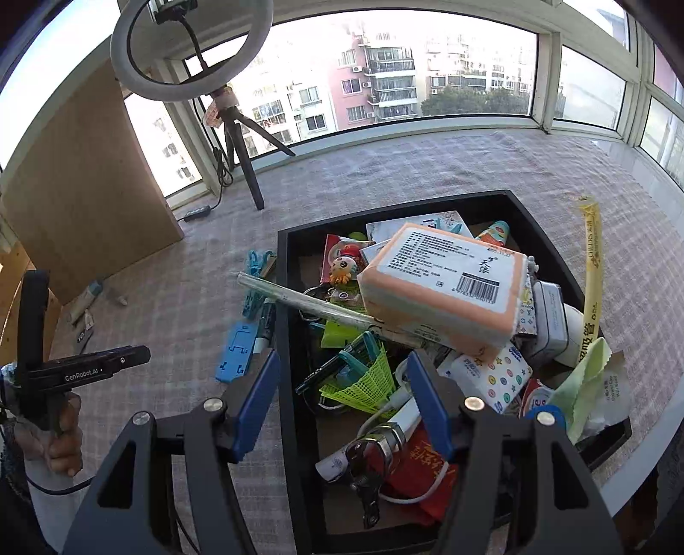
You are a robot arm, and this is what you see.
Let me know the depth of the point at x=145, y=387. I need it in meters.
0.265 m
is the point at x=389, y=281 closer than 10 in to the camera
Yes
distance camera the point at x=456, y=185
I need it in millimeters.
380 mm
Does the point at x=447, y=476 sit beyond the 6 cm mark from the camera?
Yes
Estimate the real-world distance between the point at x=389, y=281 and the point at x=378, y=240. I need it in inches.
4.7 in
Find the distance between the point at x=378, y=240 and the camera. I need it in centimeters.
28.3 cm
